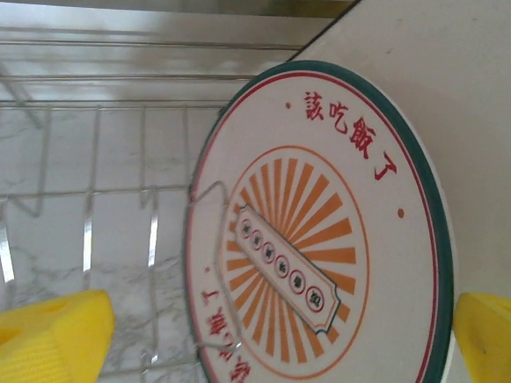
Operator: How deep is the racked plate near (352,181) relative to the fingertips, in the gripper's pointing direction? A rough figure will do.
Robot: ~5 centimeters
Operator: How much lateral travel brings the tool tip in line with the racked plate near (352,181)? A rough figure will do.
Robot: 3 centimeters to the right
Operator: wrist view, fingers at the racked plate near (352,181), up or down?
Robot: up
